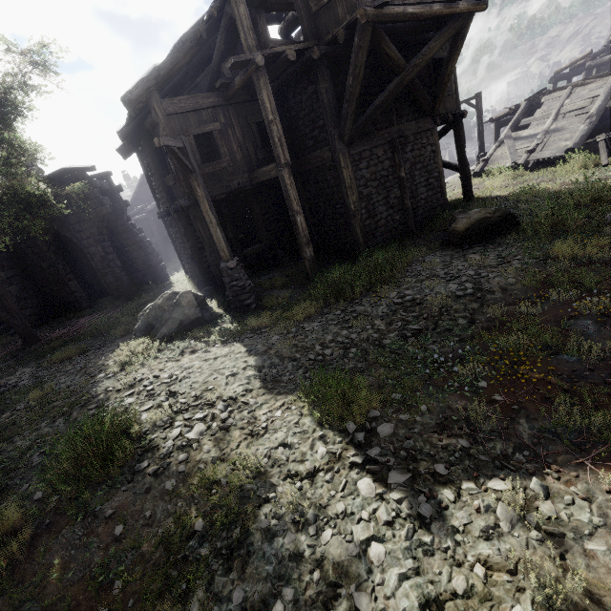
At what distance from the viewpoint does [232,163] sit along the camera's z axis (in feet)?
36.4

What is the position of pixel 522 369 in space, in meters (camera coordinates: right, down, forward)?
(3.21, 0.95, 4.52)

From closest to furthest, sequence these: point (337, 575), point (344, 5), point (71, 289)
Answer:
1. point (337, 575)
2. point (344, 5)
3. point (71, 289)

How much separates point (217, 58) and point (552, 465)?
12.6 metres

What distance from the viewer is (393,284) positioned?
28.3ft

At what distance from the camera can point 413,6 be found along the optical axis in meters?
8.28

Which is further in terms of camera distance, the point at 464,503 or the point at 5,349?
the point at 5,349

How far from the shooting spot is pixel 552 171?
15039 millimetres

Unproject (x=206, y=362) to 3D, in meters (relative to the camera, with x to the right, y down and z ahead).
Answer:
(-2.25, 1.29, 6.95)

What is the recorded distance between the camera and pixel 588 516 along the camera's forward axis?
9.05 feet

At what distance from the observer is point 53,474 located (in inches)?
167

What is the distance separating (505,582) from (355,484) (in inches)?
61.2

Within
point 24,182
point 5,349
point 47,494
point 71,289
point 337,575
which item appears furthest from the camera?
point 71,289

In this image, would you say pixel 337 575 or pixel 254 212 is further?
pixel 254 212

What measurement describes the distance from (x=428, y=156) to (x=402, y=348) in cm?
986

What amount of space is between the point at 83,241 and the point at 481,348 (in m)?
18.2

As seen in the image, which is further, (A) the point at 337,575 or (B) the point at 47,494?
(B) the point at 47,494

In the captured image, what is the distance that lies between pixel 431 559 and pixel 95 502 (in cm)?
395

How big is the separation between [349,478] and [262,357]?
3.34m

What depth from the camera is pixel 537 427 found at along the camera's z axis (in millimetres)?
3656

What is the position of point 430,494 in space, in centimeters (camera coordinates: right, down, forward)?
(134, 203, 329)

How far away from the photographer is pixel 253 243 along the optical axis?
17.2 meters

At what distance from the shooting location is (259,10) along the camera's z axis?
10617 mm
